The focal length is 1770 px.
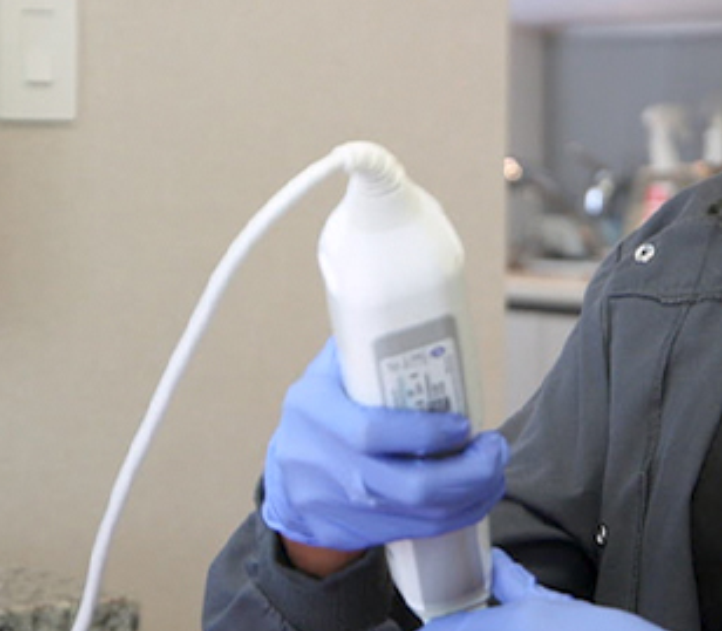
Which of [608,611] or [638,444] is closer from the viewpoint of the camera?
[608,611]

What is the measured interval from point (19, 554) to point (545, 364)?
243 cm

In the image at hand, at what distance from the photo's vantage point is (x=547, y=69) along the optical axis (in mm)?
4568

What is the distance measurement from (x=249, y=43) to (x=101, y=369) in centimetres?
36

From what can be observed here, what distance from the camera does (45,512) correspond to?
1697 millimetres

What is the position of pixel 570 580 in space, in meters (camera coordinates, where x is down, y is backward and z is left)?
(0.19, -1.28, -0.15)

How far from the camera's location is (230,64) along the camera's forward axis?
1754 millimetres

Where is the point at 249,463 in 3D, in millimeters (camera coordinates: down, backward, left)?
(149, -1794, 113)

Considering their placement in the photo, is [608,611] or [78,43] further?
[78,43]

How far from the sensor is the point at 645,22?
173 inches

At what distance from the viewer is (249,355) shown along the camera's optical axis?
1.79 meters

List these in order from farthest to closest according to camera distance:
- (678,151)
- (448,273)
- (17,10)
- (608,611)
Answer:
(678,151), (17,10), (608,611), (448,273)

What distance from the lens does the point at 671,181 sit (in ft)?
14.0

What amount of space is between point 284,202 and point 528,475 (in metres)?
0.57

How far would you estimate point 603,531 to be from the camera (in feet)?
4.15

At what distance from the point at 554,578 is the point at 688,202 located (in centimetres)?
31

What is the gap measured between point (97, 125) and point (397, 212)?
98 centimetres

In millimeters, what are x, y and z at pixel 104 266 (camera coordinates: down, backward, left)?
(-48, -1706, 249)

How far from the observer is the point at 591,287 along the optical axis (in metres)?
1.35

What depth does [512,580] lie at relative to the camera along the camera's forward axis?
3.27 ft

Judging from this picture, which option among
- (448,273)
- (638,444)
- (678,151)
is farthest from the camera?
(678,151)

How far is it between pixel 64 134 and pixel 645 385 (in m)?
0.67

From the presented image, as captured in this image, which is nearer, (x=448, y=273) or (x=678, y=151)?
(x=448, y=273)
